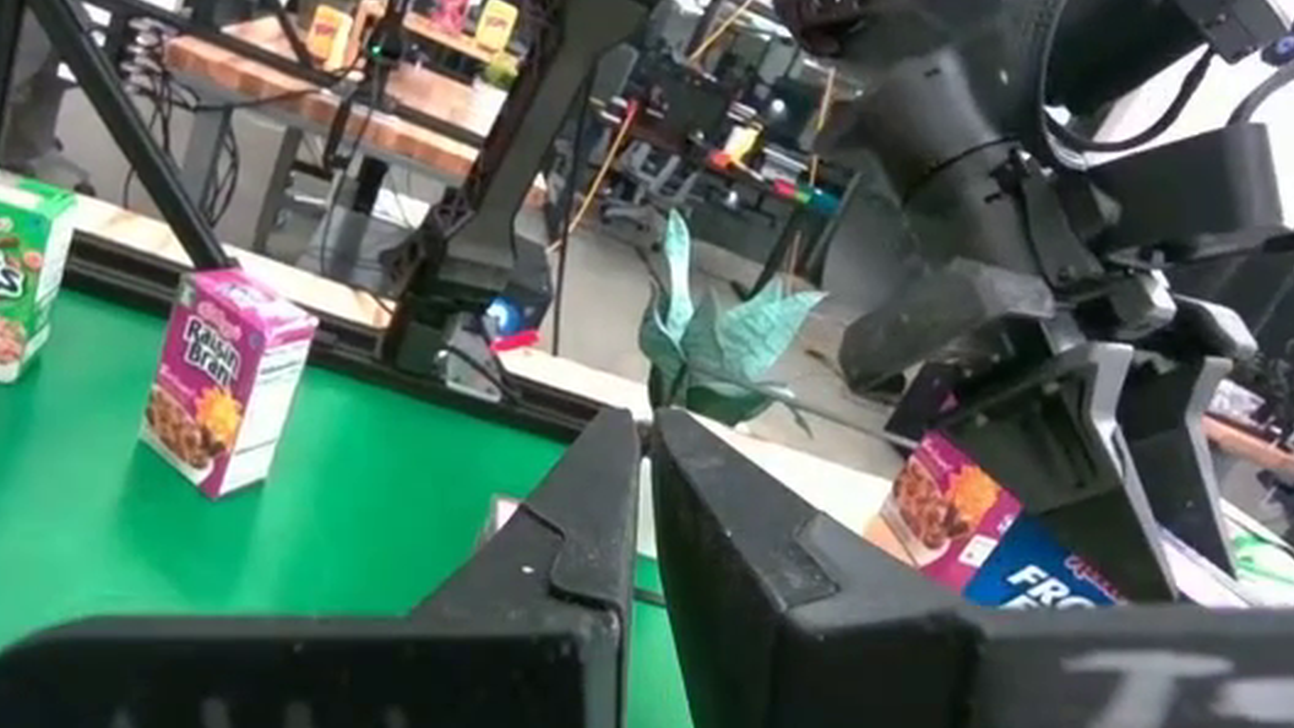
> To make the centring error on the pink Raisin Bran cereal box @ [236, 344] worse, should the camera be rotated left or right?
right
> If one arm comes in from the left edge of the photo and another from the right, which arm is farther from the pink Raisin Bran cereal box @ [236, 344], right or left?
right
